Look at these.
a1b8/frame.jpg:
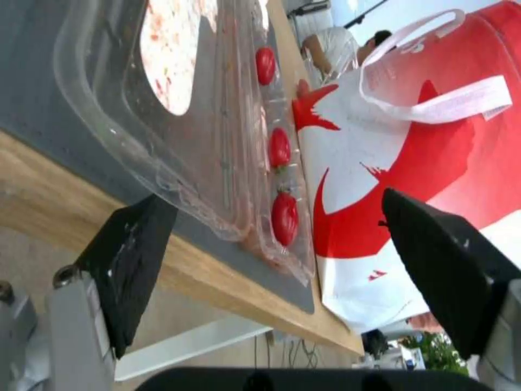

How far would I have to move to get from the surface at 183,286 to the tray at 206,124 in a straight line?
8.7 cm
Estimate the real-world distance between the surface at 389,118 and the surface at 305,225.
14.7 cm
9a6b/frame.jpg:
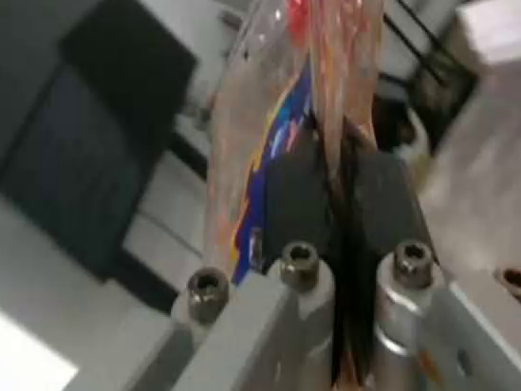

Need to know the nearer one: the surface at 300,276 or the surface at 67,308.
the surface at 300,276
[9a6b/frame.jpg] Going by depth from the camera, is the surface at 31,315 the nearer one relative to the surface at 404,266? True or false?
false
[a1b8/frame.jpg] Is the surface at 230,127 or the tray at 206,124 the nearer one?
the tray at 206,124
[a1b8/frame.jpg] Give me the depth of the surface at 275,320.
23.5 cm
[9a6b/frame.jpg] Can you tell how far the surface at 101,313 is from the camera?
103.4 cm
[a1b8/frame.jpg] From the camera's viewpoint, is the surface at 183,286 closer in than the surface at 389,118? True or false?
true
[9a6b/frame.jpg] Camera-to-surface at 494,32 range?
33.3 cm
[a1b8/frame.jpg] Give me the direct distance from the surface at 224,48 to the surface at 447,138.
25.1 cm
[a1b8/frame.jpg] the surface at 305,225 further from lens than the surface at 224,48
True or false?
true
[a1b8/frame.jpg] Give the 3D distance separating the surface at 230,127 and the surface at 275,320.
13.3 cm
